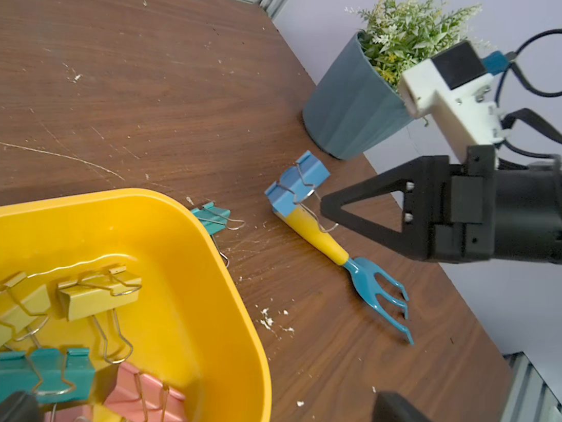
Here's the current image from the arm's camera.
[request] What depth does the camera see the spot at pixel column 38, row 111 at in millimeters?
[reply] About 258 millimetres.
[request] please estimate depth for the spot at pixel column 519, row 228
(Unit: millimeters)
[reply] About 252 millimetres.
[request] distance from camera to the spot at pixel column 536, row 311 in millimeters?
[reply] About 595 millimetres.
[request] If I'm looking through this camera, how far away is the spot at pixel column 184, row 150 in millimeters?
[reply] About 354 millimetres.
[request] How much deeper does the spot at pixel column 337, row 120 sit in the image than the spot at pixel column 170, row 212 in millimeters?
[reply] About 276 millimetres.
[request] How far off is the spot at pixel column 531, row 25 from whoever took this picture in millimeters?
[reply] About 538 millimetres.
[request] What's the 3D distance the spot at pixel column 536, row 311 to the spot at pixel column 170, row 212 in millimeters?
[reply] About 576 millimetres.
